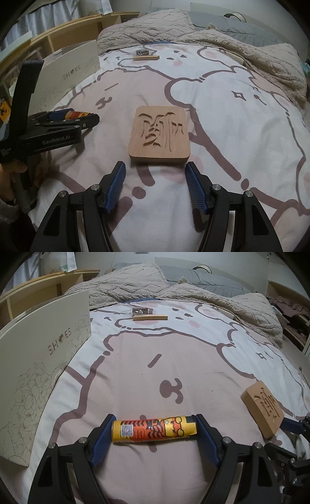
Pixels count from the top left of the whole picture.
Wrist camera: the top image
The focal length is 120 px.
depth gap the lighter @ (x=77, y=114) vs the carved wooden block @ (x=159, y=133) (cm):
5.1
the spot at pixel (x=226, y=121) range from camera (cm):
14.8
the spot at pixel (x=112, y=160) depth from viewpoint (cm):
12.7
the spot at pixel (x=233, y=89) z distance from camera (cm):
20.0
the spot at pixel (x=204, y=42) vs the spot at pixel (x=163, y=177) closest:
spot at pixel (x=163, y=177)
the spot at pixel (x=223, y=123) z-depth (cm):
14.6
